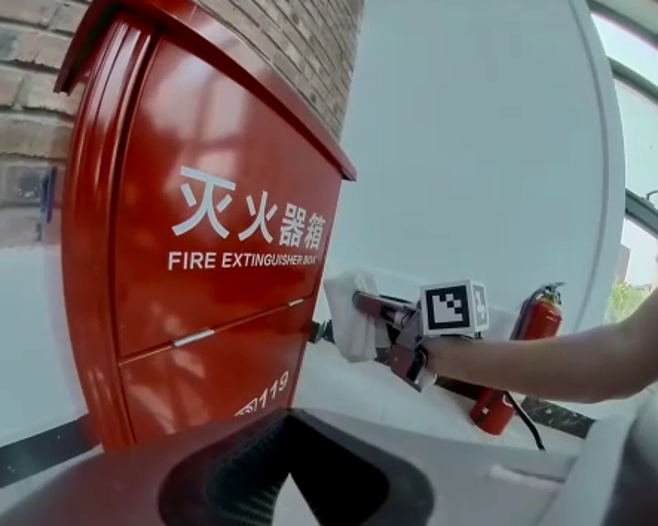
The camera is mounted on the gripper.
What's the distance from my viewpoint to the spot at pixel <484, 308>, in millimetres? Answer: Roughly 284 millimetres.
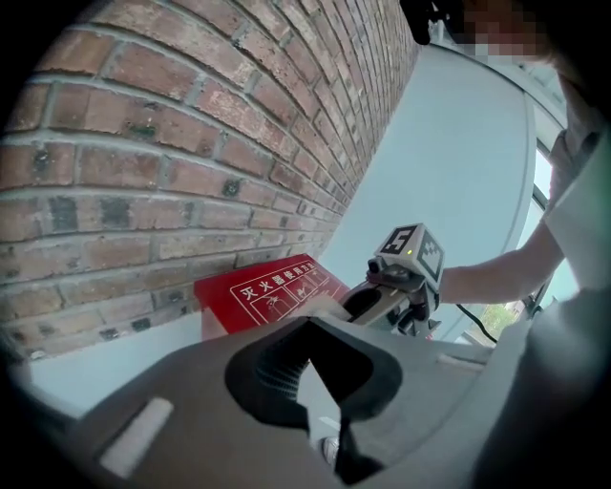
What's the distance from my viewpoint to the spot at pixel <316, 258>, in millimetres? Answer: Roughly 959 millimetres.
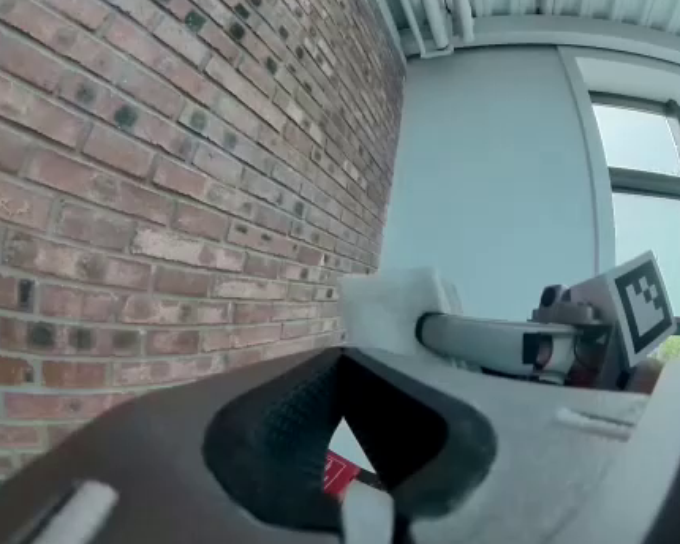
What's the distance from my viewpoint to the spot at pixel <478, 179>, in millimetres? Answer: Roughly 1054 millimetres.
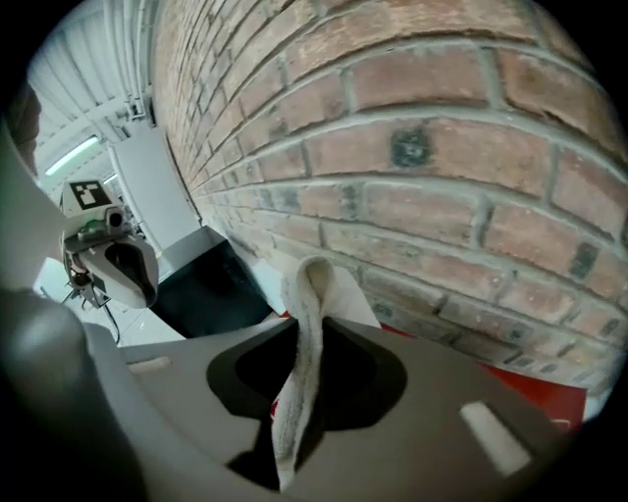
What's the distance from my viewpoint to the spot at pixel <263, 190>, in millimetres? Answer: Roughly 288 millimetres.
